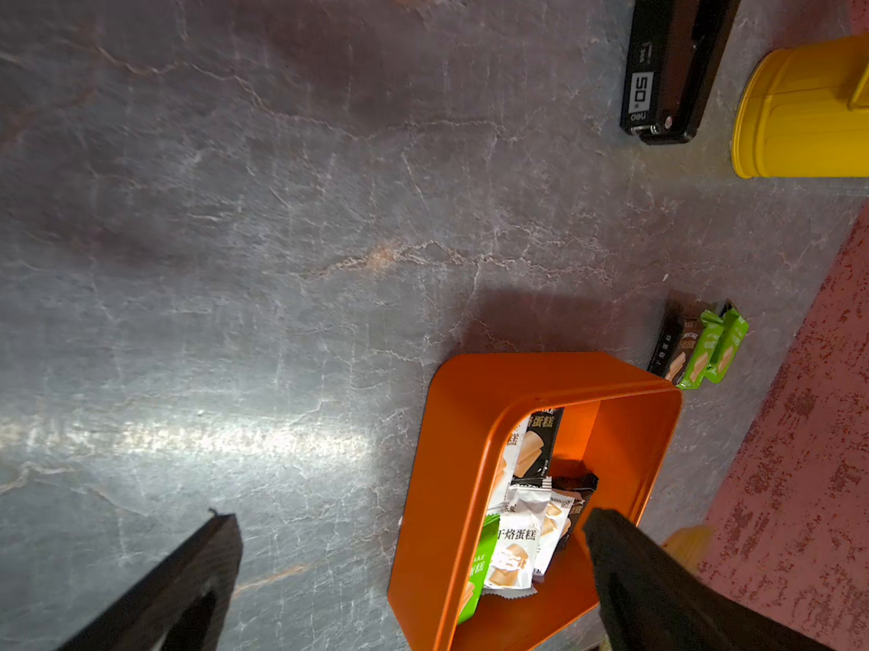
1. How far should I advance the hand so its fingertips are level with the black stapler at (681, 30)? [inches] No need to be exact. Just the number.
7
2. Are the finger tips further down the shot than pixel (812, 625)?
no
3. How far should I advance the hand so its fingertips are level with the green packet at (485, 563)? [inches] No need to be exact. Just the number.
3
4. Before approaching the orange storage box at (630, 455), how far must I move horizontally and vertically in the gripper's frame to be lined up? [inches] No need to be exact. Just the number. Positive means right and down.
7, 5
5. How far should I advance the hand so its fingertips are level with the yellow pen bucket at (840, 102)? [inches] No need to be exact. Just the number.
9
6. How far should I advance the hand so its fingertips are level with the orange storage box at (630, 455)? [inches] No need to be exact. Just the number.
6
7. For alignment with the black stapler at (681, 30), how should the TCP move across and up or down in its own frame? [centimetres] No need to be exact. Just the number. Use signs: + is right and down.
15, -13
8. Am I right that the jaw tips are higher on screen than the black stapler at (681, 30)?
no
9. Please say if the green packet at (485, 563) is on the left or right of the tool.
right
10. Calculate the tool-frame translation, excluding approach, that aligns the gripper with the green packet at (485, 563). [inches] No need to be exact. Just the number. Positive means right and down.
2, 6
